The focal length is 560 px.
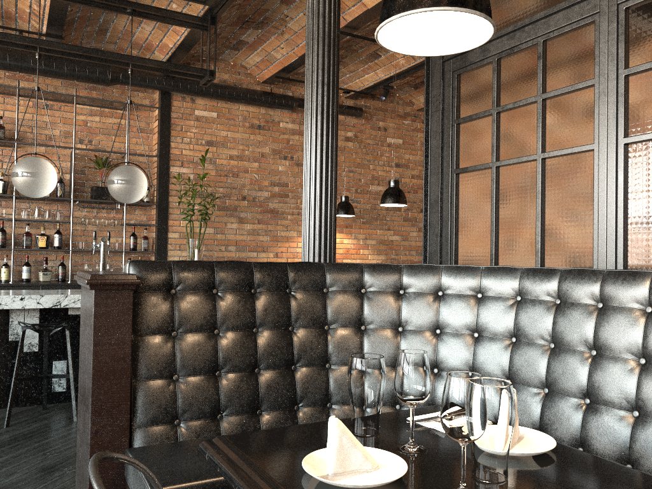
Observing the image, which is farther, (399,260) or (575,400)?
(399,260)

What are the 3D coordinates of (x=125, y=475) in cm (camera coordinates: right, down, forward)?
(-75, 86, 210)

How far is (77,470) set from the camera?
2371 millimetres

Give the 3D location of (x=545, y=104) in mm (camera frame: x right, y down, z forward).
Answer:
(1111, -708, 2859)

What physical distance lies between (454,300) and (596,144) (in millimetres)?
970

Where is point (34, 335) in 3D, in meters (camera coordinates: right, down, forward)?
(-2.33, 0.72, 4.51)

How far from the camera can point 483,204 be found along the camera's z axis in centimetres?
322

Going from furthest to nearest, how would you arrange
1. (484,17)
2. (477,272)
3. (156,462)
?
(477,272)
(156,462)
(484,17)

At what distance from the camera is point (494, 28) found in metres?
1.34

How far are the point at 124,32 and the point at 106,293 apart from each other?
510cm

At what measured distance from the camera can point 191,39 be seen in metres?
5.91

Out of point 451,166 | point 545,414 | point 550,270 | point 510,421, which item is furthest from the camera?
point 451,166

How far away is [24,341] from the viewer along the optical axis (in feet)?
14.7

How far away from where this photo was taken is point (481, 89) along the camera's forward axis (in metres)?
3.26

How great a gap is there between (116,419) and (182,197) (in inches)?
185

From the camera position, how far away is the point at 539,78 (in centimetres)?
288

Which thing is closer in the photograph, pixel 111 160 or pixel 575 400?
pixel 575 400

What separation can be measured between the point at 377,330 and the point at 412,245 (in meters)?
6.00

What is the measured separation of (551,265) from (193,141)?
5.13 m

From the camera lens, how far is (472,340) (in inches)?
97.2

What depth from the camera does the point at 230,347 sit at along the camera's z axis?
2.40 meters

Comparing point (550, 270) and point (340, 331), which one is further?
point (340, 331)

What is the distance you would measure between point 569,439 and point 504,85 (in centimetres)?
191
